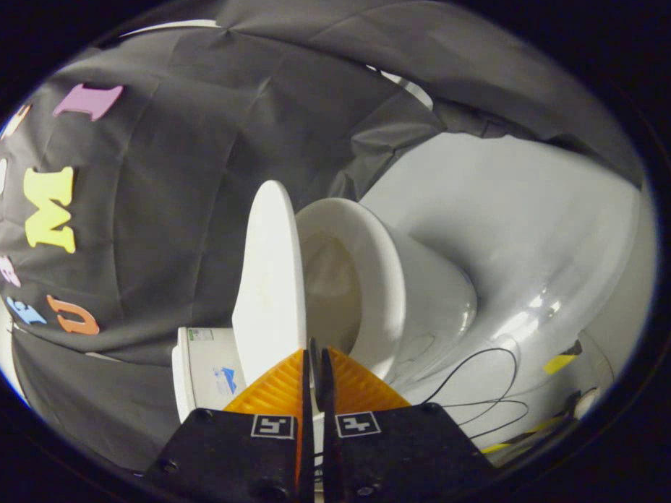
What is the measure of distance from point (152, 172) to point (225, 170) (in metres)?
0.296

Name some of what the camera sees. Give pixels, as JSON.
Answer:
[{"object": "pale glossy floor", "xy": [532, 225]}, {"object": "white toilet lid", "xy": [270, 284]}]

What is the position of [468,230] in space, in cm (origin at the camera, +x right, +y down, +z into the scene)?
(37.1, -7.0, 57.0)

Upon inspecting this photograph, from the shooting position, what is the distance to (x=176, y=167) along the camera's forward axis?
2.108ft

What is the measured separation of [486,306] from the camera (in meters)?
0.479

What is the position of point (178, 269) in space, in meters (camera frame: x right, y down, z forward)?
(-0.681, 0.088, 0.851)

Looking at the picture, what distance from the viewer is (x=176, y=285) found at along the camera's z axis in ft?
2.872

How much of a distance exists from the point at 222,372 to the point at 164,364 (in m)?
1.109

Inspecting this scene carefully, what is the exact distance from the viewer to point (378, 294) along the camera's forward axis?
233 mm

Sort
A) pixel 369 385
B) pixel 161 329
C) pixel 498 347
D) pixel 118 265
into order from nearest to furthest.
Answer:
pixel 369 385 → pixel 498 347 → pixel 118 265 → pixel 161 329

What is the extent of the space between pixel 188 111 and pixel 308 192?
25.75 inches

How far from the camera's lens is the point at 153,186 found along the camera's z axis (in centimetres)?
62.6

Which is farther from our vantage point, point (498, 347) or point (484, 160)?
point (484, 160)

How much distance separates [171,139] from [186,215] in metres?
0.360

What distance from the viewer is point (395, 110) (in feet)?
2.355

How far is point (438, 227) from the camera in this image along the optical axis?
0.652 m

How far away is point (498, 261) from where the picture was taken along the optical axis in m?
0.482

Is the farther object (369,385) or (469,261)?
(469,261)
